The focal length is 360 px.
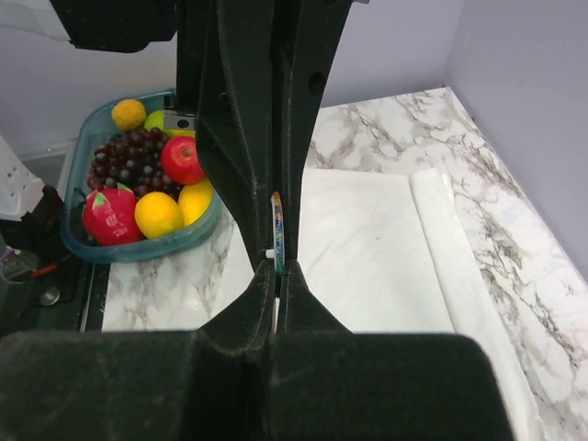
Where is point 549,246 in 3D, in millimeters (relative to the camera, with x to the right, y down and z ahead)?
(392, 37, 552)

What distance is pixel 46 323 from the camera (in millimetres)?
537

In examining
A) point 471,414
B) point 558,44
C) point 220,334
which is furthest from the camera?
point 558,44

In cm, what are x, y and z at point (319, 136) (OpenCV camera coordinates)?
(4.6, -17.2, 72.3)

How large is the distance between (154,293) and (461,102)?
70.3 centimetres

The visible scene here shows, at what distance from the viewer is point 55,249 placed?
56.4 cm

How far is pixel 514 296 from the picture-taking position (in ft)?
1.678

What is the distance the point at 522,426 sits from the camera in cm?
41.8

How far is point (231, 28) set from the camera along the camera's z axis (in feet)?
0.427

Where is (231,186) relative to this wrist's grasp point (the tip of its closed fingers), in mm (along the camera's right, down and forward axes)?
(-26, -38, 30)

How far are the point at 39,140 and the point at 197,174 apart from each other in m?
0.443

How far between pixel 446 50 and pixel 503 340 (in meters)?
0.591

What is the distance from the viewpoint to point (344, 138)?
2.343 ft

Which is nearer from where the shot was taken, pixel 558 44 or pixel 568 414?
pixel 568 414

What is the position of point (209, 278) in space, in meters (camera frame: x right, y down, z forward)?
(-0.135, 0.088, 0.563)

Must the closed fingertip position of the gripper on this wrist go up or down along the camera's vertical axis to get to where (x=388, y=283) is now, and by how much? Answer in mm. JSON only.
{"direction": "down", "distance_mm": 71}

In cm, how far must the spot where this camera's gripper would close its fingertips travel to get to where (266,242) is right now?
1.3

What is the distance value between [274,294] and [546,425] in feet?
1.599

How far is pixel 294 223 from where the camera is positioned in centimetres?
15.5

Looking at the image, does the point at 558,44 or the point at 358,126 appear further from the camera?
the point at 358,126

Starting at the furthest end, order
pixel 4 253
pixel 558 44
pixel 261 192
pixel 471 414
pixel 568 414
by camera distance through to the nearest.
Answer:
1. pixel 4 253
2. pixel 558 44
3. pixel 568 414
4. pixel 261 192
5. pixel 471 414

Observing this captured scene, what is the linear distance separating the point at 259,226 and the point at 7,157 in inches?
17.85

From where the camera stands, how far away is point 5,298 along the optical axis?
0.567m

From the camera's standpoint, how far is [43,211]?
0.509 metres

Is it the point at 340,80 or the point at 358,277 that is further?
the point at 340,80

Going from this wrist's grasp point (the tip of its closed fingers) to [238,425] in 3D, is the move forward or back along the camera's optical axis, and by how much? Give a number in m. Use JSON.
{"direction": "back", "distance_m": 0.094}

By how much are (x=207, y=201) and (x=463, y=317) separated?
0.421 meters
